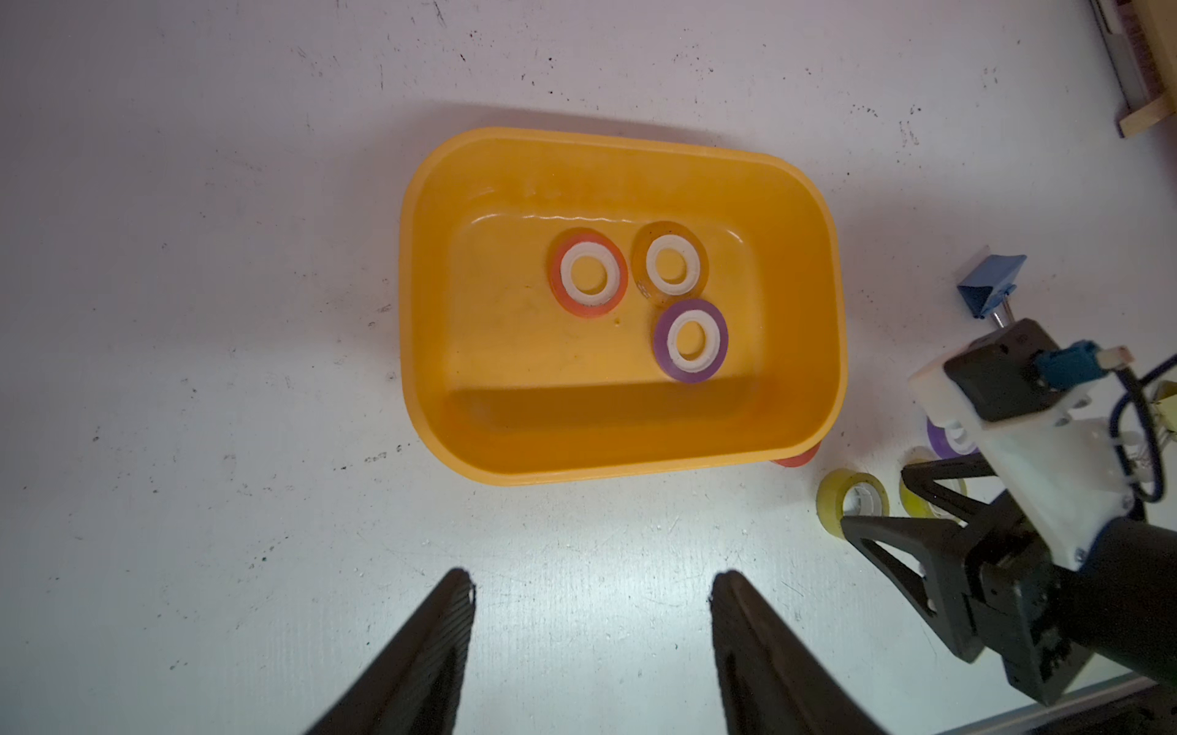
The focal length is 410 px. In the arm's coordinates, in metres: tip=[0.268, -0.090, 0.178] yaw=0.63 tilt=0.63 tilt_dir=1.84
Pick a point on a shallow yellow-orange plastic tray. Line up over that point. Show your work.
Shallow yellow-orange plastic tray: at (541, 396)
Spot straight below the gripper: (524, 480)
Gap right in the picture ≈ 0.011 m
Gap up in the picture ≈ 0.049 m
Picture right, in the arm's axes = (cos(yaw), sin(yaw)) = (cos(0.63), sin(0.63)) = (0.808, 0.589)
Picture up, in the arm's axes = (-sin(yaw), cos(yaw)) = (-0.589, 0.808)
Move = gap right × picture right + gap up × picture up = 0.011 × (0.808, 0.589) + 0.049 × (-0.589, 0.808) = (-0.020, 0.046) m
Goal = tip + move = (0.268, -0.090) + (-0.020, 0.046) = (0.248, -0.044) m
Length of the move = √((-0.020)² + 0.046²) = 0.050 m
Lined up to begin with (within 0.02 m)? 0.050 ≥ 0.02, so no
